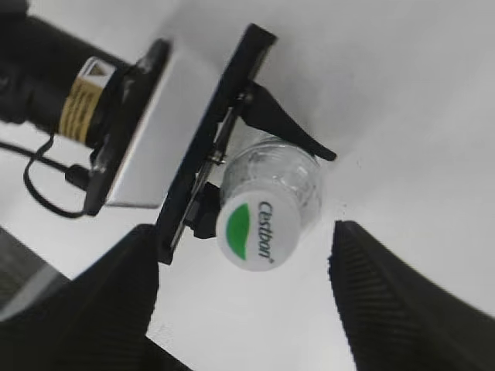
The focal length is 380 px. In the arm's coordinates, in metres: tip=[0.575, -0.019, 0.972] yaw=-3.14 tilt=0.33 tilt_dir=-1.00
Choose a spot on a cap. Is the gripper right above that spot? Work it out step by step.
Cap: pixel (257, 230)
Going straight down, the gripper lands at: (254, 232)
Error right in the image ≈ 0.001 m
Error up in the image ≈ 0.001 m
Image right, in the arm's axes = (cos(yaw), sin(yaw)) = (cos(-3.14), sin(-3.14)) = (-1.000, -0.002)
Image up, in the arm's axes = (-sin(yaw), cos(yaw)) = (0.002, -1.000)
Move = error right × image right + error up × image up = 0.001 × (-1.000, -0.002) + 0.001 × (0.002, -1.000) = (-0.001, -0.001) m
New position = tip + move = (0.575, -0.019) + (-0.001, -0.001) = (0.574, -0.020) m
Length of the move = √((-0.001)² + (-0.001)²) = 0.001 m
Lined up (within 0.02 m)? 0.001 < 0.02, so yes
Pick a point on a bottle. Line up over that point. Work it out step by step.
Bottle: pixel (286, 174)
Going straight down, the gripper lands at: (254, 232)
Error right in the image ≈ 0.008 m
Error up in the image ≈ 0.013 m
Image right, in the arm's axes = (cos(yaw), sin(yaw)) = (cos(-3.14), sin(-3.14)) = (-1.000, -0.002)
Image up, in the arm's axes = (-sin(yaw), cos(yaw)) = (0.002, -1.000)
Move = error right × image right + error up × image up = 0.008 × (-1.000, -0.002) + 0.013 × (0.002, -1.000) = (-0.008, -0.013) m
New position = tip + move = (0.575, -0.019) + (-0.008, -0.013) = (0.567, -0.032) m
Length of the move = √((-0.008)² + (-0.013)²) = 0.015 m
Lined up before moving (within 0.02 m)? 0.015 < 0.02, so yes
